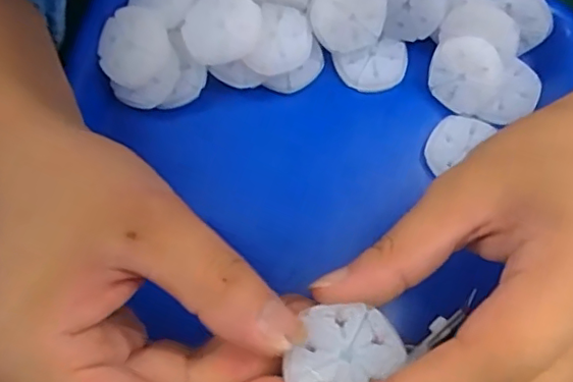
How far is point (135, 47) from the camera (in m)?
0.28
